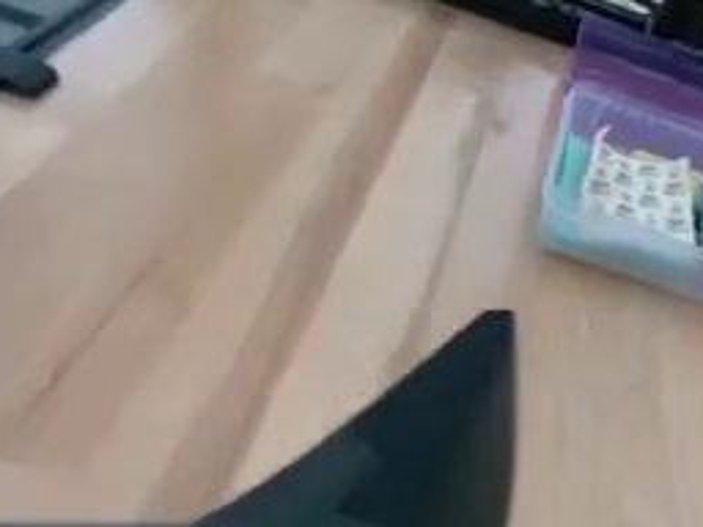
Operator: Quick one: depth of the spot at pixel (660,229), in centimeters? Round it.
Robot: It's roughly 43 centimeters from the lens.
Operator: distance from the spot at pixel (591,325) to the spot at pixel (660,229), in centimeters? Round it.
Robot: That's roughly 6 centimeters.
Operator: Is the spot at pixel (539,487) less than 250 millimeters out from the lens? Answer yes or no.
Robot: no
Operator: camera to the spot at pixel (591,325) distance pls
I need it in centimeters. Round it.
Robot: Around 42 centimeters.
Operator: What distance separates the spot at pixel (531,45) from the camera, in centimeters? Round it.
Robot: Roughly 64 centimeters.
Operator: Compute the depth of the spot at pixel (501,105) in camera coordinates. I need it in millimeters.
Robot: Looks like 559 millimeters.
